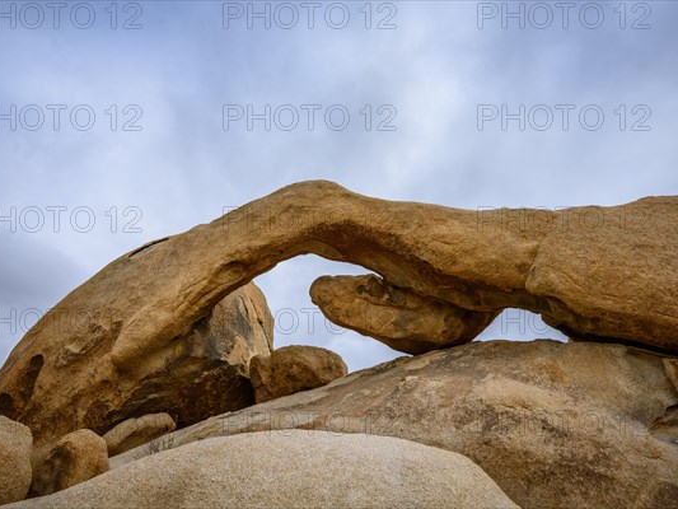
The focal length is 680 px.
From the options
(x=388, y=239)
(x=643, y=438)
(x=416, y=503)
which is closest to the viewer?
(x=416, y=503)

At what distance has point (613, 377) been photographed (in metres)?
6.93

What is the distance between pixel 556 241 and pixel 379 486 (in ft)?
13.0

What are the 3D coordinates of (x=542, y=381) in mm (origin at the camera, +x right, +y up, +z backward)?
(2104, -1308, -7026)

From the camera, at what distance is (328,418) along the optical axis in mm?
7201

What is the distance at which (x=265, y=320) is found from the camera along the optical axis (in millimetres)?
11876

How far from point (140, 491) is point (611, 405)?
14.5 feet

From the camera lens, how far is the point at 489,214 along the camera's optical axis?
8.10 meters

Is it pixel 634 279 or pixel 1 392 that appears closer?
pixel 634 279

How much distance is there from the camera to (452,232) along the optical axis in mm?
8055

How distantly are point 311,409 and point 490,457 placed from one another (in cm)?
222

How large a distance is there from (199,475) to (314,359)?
4401 mm

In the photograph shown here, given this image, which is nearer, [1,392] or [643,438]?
[643,438]

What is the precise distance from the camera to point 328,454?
5044 mm

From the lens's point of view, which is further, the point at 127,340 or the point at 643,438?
the point at 127,340

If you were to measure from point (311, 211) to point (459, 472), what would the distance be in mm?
4425

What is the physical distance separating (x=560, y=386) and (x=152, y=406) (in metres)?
5.51

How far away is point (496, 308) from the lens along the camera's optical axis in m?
8.52

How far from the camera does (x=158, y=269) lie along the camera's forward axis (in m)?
9.33

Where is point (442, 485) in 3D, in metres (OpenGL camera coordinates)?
(0.74, -1.66, -4.88)

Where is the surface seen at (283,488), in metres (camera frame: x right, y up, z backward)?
(-0.38, -1.59, -4.65)

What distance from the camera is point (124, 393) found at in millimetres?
9082

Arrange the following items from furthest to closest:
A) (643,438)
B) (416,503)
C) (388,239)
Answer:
(388,239) → (643,438) → (416,503)
